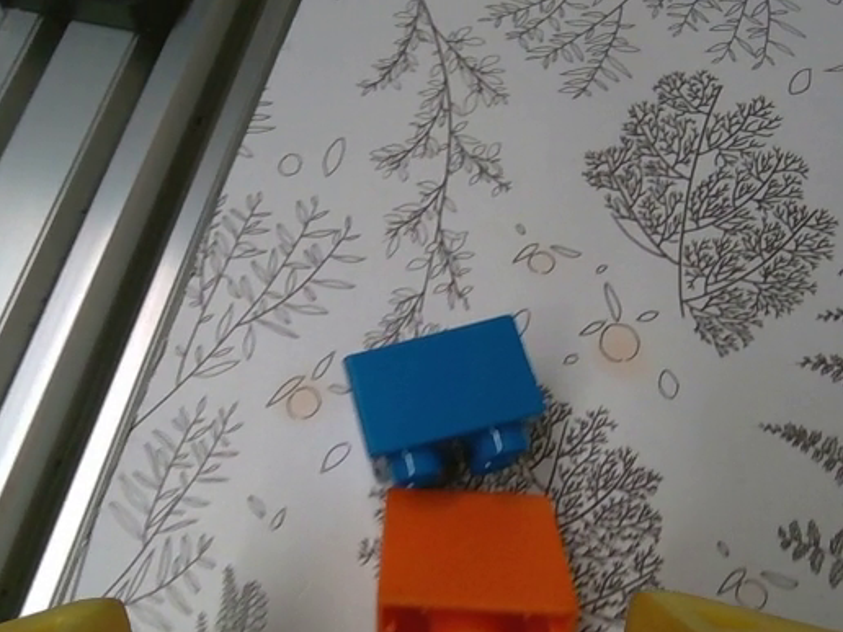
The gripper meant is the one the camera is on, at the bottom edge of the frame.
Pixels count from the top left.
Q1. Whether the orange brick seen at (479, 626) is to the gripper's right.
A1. Yes.

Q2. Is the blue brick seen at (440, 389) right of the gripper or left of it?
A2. The answer is right.

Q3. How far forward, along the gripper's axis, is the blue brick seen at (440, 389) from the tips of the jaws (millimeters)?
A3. 30 millimeters forward.

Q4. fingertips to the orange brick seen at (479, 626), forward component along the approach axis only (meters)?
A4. 0.009 meters.

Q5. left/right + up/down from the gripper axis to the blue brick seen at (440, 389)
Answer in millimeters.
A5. Move 11 millimeters right and 24 millimeters up.

